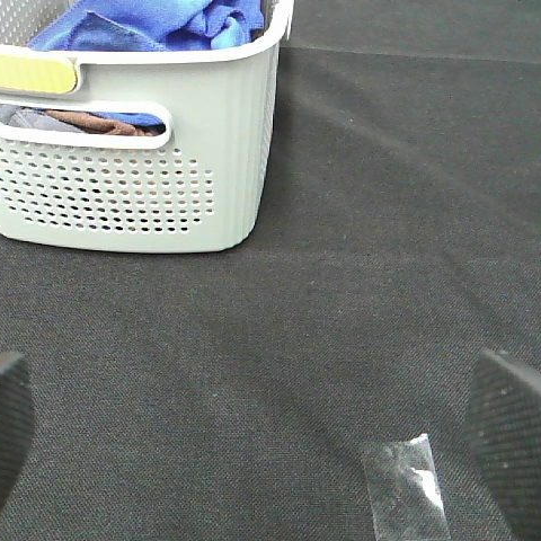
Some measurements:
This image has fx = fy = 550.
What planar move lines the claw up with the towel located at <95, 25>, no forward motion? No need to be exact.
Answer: 13 centimetres left; 8 centimetres up
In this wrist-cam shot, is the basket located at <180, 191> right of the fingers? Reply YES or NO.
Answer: NO
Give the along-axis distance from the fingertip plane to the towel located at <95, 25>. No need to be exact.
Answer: About 41 centimetres
